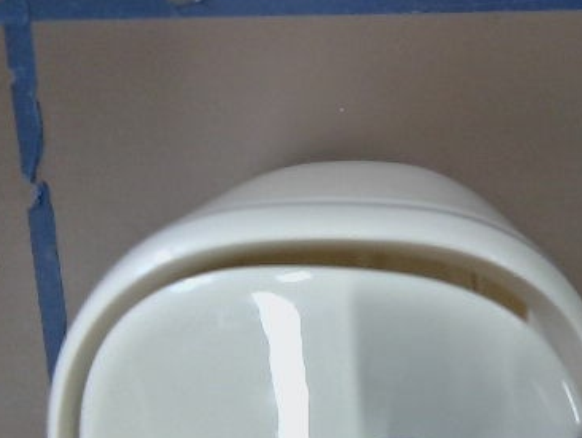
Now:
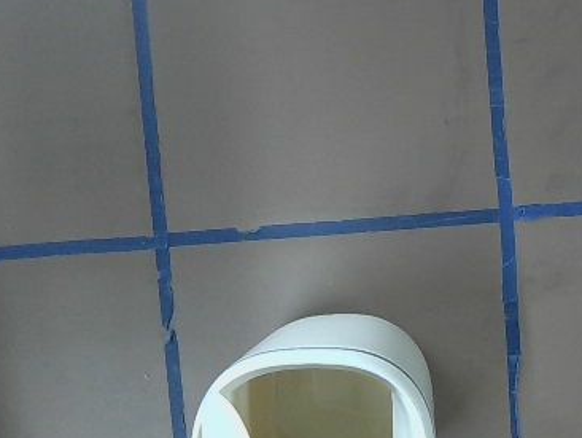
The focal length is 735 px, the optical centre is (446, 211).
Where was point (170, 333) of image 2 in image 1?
[39, 189]
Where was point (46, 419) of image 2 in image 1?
out of view
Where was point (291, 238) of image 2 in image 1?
[269, 17]
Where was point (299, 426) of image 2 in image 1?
hidden
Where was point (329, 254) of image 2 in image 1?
[340, 51]
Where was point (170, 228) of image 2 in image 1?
out of view
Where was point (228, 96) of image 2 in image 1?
out of view
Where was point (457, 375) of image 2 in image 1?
hidden
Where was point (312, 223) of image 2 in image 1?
out of view
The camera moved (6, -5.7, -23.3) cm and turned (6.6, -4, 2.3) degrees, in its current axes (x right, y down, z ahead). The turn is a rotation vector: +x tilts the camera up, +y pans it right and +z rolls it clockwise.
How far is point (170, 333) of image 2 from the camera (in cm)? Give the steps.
Same point in image 1: (39, 189)
Lens distortion: small
Corrected for the turn = (39, 189) rotated by (-6.6, 4, -2.3) degrees = (103, 288)
Parallax in x = 103 - 170 = -67 px
Pixels from centre = 103 - 446 = -343 px
Depth = (focal length × move right - pixels from centre × move ahead) / parallax = (735 × 6 - (-343) × (-23.3)) / (-67) = (4410 - 7991.9) / (-67) = -3581.9 / (-67) = 53.5 cm
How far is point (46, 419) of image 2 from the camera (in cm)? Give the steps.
Same point in image 1: out of view, so can't triangulate
Depth by eye ≈ 52.9 cm
